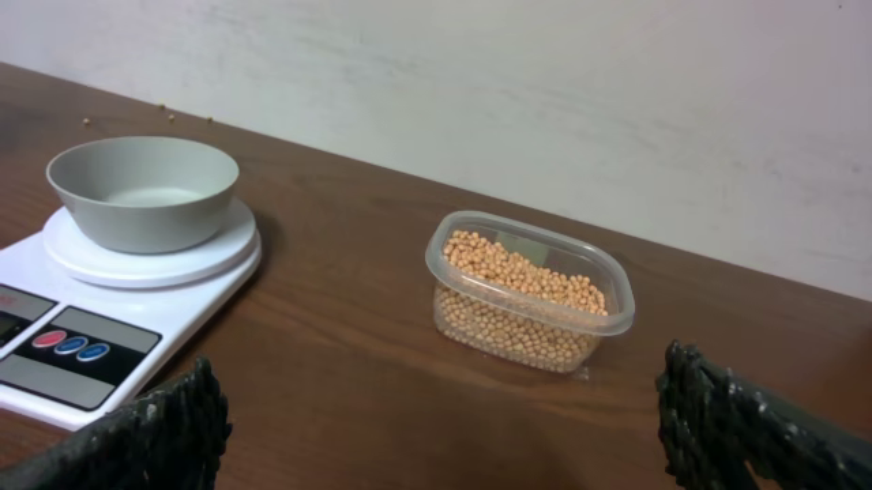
how far is the white scale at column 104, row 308 in front of gripper along the direction its pointing
Round it. Don't use digits. Sixteen centimetres
How far ahead of the fingertips, along the gripper's axis, is the bowl at column 143, row 185? Round it. Don't use digits. Twenty-eight centimetres
how far left or right do the fingers have to go to be in line with the bowl at column 143, row 185
Round it. Don't use digits. Twenty-four centimetres left
How far across, left or right, is the white scale from the jaws? Round it. Don't use digits. Twenty-one centimetres left
